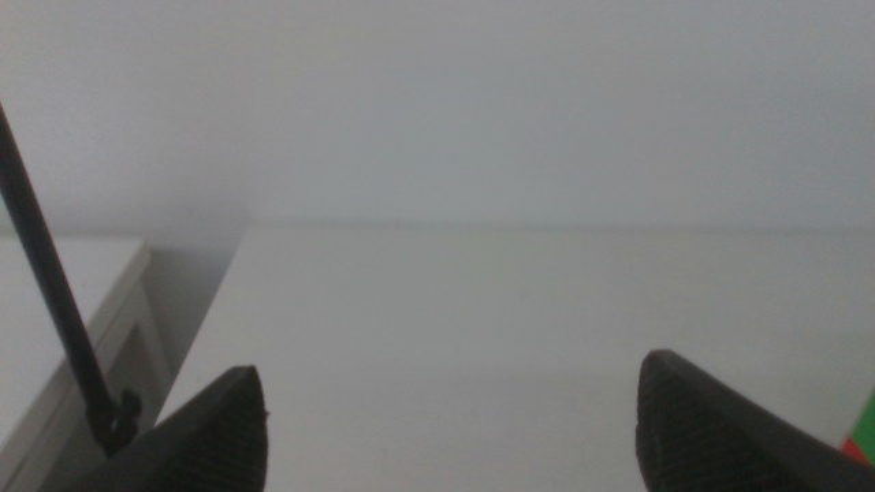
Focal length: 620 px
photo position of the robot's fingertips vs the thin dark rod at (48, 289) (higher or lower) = lower
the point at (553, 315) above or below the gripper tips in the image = above
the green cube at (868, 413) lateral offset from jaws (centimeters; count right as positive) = +26
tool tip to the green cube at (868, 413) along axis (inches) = 9
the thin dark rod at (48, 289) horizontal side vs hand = left
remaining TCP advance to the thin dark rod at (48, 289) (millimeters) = 292
